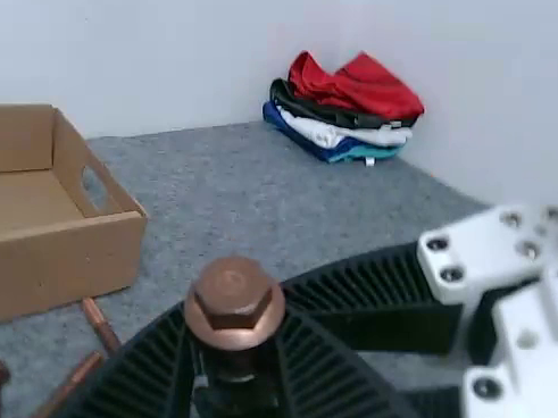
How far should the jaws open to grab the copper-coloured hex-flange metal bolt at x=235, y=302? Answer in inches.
0.8 inches.

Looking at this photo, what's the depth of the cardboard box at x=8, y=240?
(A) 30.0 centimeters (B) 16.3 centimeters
A

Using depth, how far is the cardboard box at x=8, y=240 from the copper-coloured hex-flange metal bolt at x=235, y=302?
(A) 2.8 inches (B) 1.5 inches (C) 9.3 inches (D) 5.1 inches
C

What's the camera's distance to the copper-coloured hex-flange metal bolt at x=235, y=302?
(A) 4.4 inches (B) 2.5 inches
A

